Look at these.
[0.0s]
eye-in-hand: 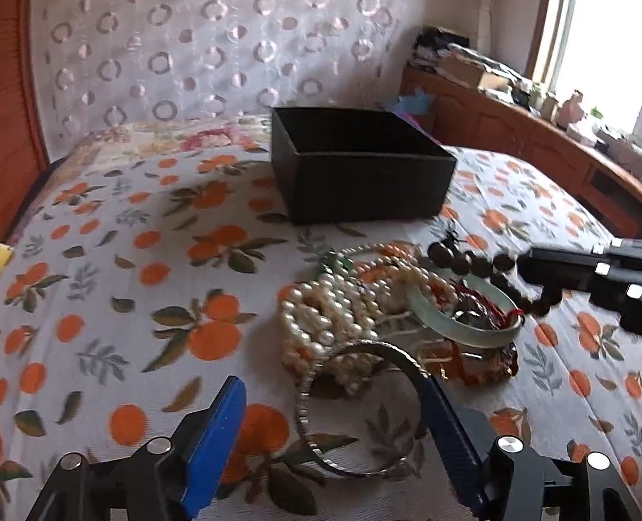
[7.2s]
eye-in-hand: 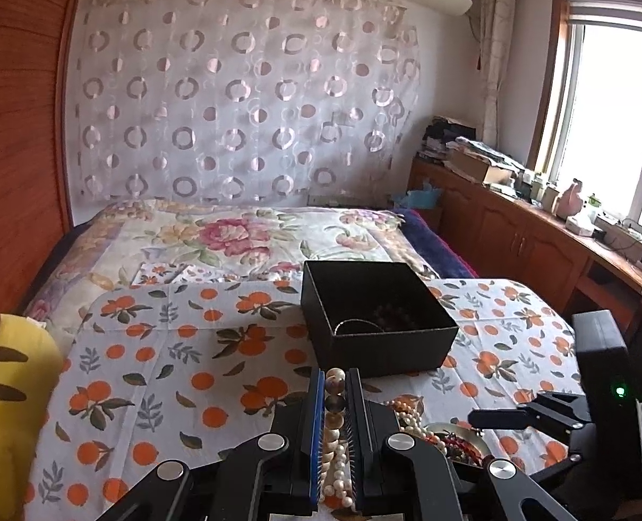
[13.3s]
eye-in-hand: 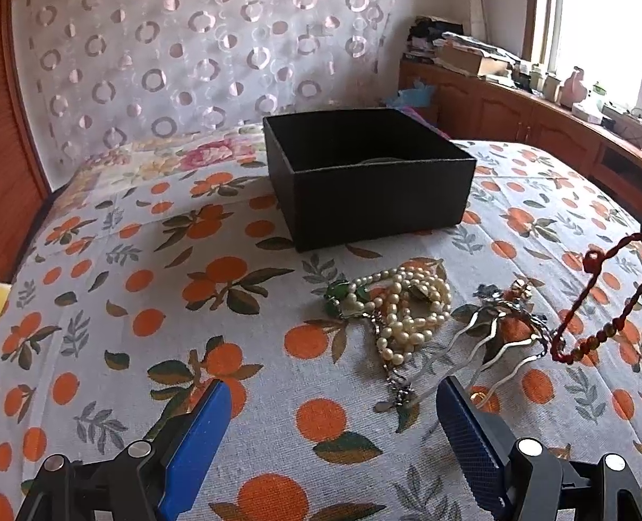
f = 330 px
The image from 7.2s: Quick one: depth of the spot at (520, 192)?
Roughly 168.2 centimetres from the viewpoint.
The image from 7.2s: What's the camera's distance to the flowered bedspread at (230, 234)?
Around 117.5 centimetres.
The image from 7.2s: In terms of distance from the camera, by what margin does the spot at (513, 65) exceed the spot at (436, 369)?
Roughly 139.1 centimetres farther from the camera.
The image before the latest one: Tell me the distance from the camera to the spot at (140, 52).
147.0 centimetres.
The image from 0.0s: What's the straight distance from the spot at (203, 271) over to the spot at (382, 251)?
That's roughly 12.0 centimetres.
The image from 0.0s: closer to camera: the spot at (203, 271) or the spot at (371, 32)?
The spot at (203, 271) is nearer.
